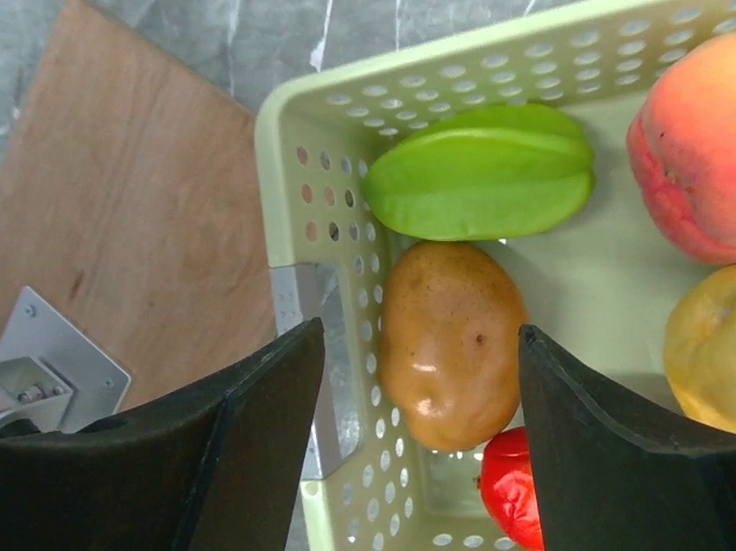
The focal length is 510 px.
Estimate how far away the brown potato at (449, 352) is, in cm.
21.1
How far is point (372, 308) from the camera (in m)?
0.224
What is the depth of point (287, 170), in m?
0.187
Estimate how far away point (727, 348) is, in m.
0.154
